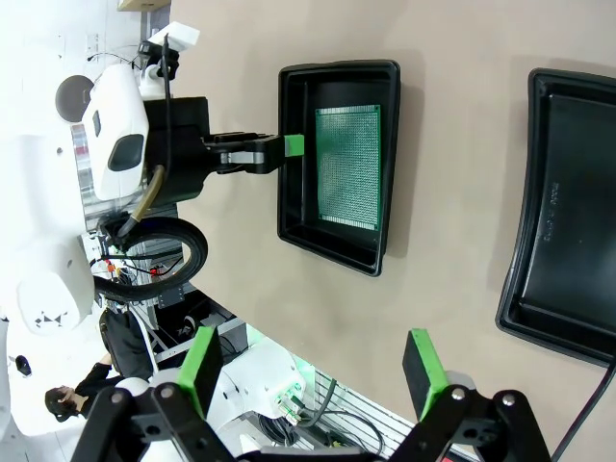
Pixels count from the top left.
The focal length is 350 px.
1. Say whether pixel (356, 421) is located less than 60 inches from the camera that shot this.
Yes.
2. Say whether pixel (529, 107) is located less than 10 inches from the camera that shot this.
Yes.
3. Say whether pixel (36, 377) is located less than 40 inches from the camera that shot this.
No.
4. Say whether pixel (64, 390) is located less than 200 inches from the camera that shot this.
Yes.
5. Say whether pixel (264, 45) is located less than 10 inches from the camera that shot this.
No.
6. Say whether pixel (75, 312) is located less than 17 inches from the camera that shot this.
Yes.
